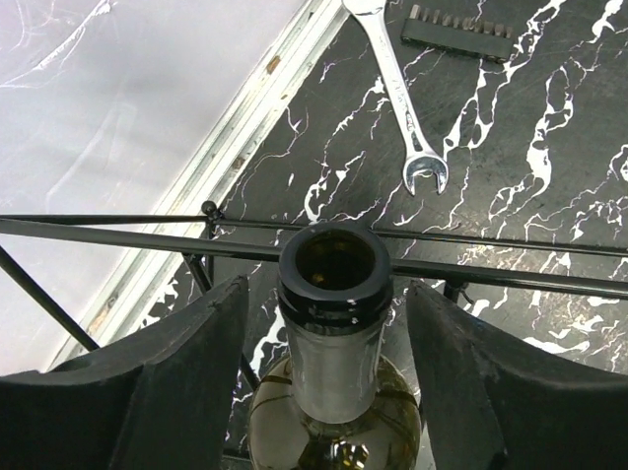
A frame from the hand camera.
The wine bottle at [335, 420] sideways from the fingers: how far, in m? Answer in JSON. Count right as positive.
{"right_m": 0.003}
